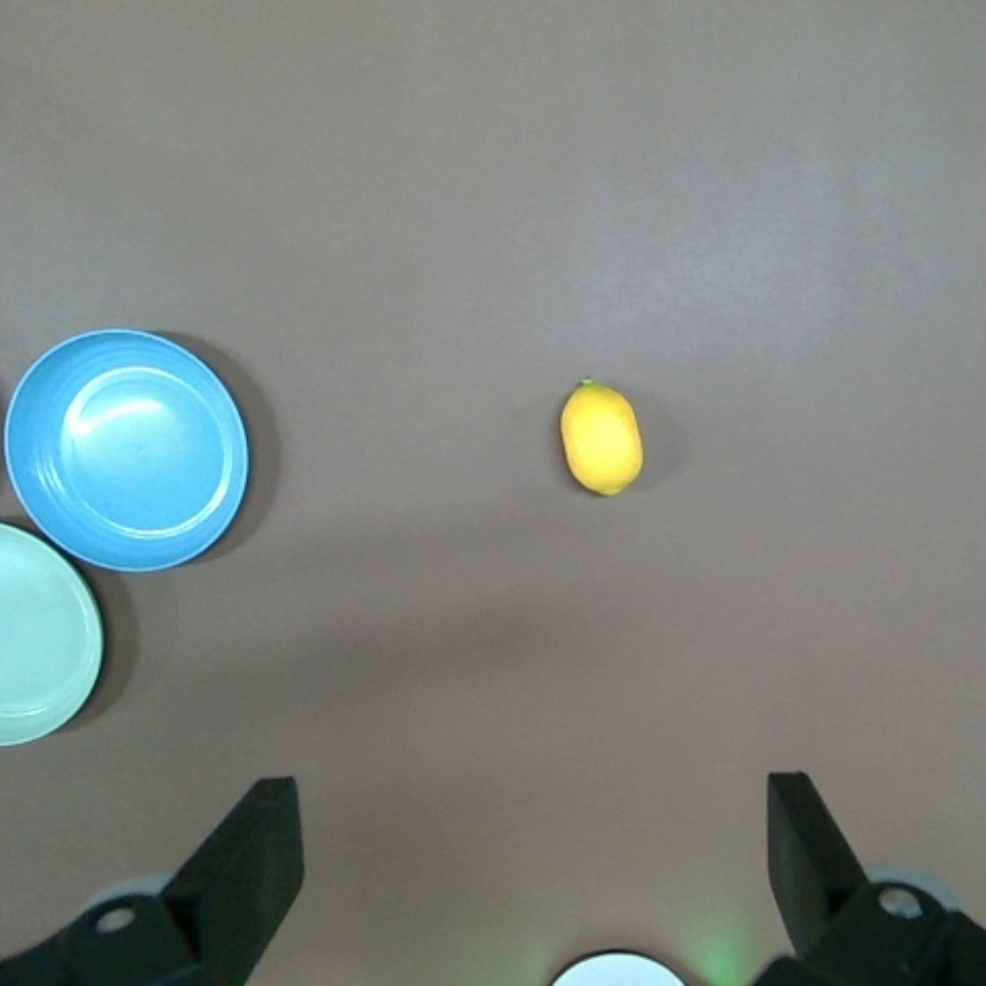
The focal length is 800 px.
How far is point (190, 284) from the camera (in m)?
0.650
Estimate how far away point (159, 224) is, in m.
0.644
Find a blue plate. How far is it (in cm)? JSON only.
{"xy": [124, 436], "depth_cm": 66.3}
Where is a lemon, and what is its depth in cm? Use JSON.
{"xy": [598, 426], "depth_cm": 60.1}
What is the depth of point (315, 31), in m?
0.618
